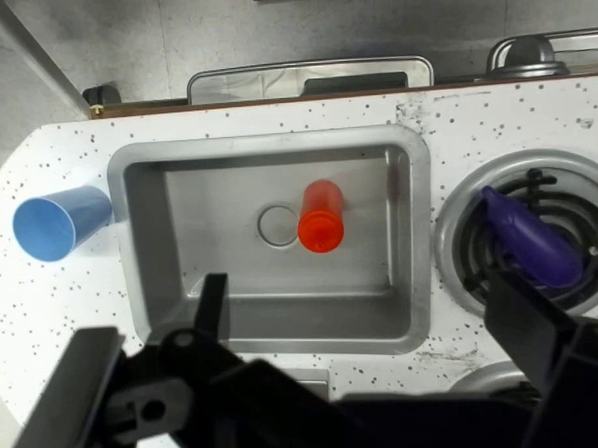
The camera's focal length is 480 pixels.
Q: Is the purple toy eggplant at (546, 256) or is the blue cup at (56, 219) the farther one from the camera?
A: The blue cup
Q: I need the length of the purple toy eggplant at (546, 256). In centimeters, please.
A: ~7.5 cm
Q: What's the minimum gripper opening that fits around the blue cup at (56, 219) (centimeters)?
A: ~4.2 cm
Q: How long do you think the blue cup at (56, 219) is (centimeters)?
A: ~7.0 cm
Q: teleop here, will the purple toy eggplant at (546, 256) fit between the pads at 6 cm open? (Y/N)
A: Y
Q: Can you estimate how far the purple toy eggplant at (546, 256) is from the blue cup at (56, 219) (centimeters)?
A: ~32.5 cm
